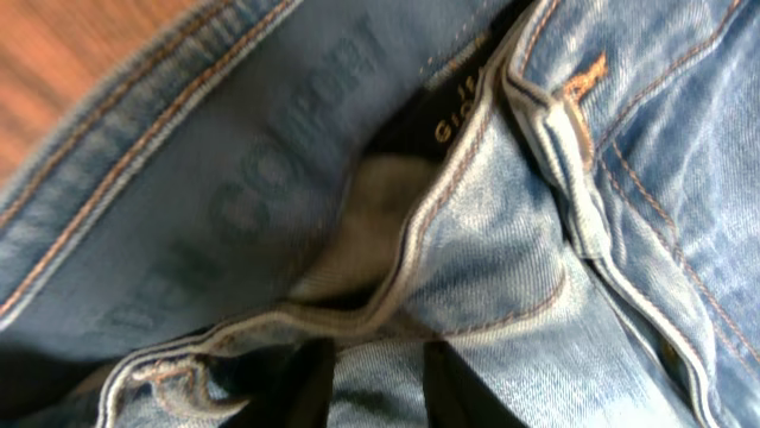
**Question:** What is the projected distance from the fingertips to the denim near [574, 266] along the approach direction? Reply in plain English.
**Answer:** The gripper's remaining advance to be level with the denim near [574, 266] is 14 millimetres.

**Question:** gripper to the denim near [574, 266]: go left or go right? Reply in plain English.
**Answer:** To reach the denim near [574, 266], the hand has to go right.

